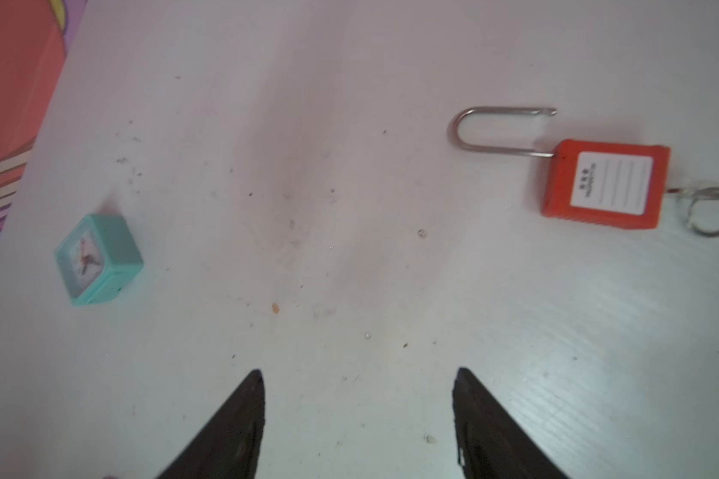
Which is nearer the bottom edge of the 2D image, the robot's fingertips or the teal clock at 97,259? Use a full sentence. The robot's fingertips are nearer the bottom of the 2D image than the teal clock at 97,259.
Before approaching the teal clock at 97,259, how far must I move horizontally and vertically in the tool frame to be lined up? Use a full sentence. In the gripper's frame, pointing the fingers straight at the teal clock at 97,259 calls for a shift of 23.0 centimetres to the left and 5.9 centimetres down.
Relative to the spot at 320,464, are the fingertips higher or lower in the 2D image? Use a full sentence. In the 2D image, the fingertips appear higher than the spot at 320,464.
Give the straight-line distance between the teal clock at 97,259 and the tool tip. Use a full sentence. Measured from the fingertips, the teal clock at 97,259 is 28.6 centimetres away.
